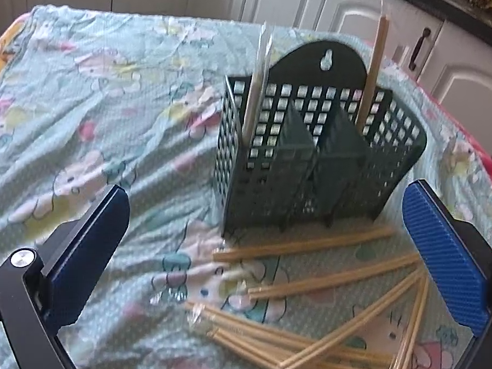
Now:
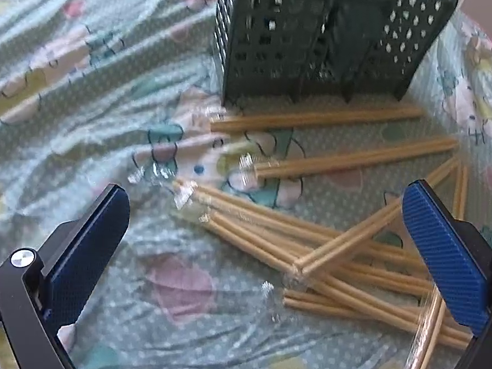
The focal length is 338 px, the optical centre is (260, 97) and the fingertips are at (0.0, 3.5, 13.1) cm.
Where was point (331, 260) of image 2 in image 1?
[308, 361]
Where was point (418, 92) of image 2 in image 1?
[391, 210]
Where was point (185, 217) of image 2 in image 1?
[195, 330]
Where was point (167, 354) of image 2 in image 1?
out of view
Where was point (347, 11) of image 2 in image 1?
[327, 167]
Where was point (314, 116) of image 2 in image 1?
[298, 244]
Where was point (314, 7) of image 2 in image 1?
[299, 167]
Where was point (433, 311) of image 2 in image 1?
out of view
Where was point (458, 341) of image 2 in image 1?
out of view
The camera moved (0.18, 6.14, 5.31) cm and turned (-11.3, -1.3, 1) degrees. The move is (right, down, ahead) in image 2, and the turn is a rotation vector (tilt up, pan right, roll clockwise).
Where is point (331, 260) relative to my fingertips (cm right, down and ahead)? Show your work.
In image 1: (308, 361)
Lens distortion: too large to triangulate
Depth by eye ~ 16.6 cm
Right of the camera ~ 3.9 cm
Down from the camera ~ 8.9 cm
Offset = (right, down, depth) - fingertips = (3.9, 8.9, 16.6) - (0.0, 3.5, 13.1) = (3.9, 5.4, 3.5) cm
Is that point where the fingertips would close? no
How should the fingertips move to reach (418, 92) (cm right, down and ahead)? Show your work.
In image 1: (391, 210)
Lens distortion: too large to triangulate
Depth by eye ~ 31.5 cm
Right of the camera ~ 15.9 cm
Down from the camera ~ -0.5 cm
Offset = (right, down, depth) - fingertips = (15.9, -0.5, 31.5) - (0.0, 3.5, 13.1) = (15.9, -4.0, 18.4) cm
Is that point where the fingertips would close? no
